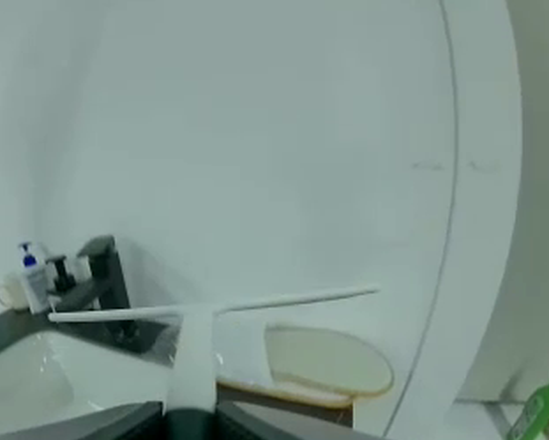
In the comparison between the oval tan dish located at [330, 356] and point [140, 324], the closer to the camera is the oval tan dish located at [330, 356].
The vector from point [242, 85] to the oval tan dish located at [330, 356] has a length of 38 cm.
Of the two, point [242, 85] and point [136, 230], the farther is point [136, 230].
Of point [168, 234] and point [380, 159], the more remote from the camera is point [168, 234].
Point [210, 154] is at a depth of 37 cm.
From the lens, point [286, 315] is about 40 cm away.
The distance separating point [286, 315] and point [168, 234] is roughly 23 cm.
